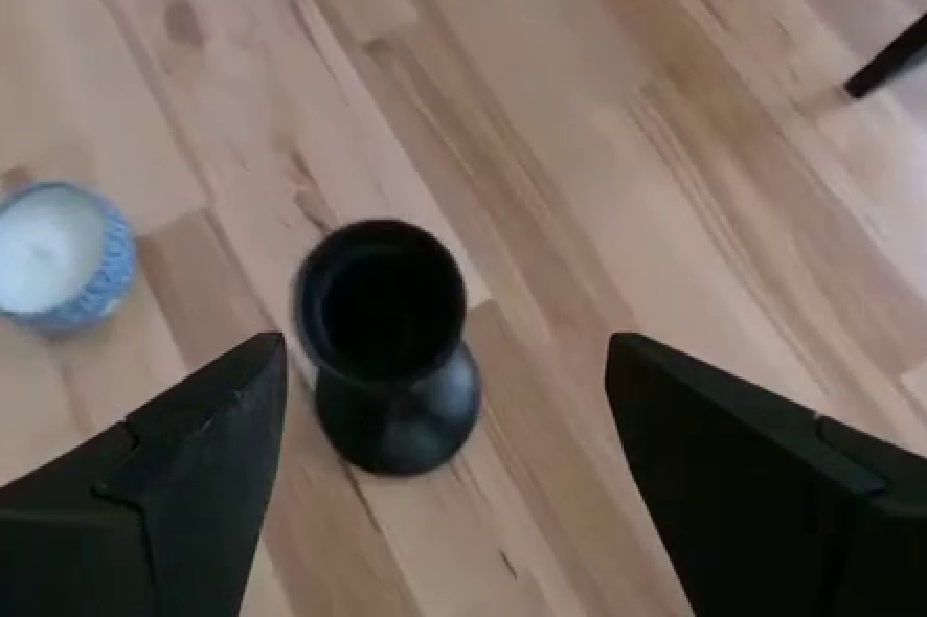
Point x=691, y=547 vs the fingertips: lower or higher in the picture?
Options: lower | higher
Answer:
lower
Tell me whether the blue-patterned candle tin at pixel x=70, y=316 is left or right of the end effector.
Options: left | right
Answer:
left
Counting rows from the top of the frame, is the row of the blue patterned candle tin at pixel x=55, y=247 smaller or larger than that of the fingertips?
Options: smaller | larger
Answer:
smaller
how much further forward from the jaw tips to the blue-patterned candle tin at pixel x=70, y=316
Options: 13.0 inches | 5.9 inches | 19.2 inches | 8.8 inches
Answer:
5.9 inches
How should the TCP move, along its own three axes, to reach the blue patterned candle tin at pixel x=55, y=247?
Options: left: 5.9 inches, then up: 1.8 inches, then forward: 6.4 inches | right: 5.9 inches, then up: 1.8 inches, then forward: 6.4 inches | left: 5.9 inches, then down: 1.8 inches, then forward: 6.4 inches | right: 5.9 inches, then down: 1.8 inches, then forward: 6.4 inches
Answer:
left: 5.9 inches, then down: 1.8 inches, then forward: 6.4 inches
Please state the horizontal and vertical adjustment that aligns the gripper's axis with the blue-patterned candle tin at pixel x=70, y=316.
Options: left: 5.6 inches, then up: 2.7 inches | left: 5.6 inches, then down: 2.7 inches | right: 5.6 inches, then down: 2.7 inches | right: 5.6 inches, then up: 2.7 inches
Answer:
left: 5.6 inches, then down: 2.7 inches
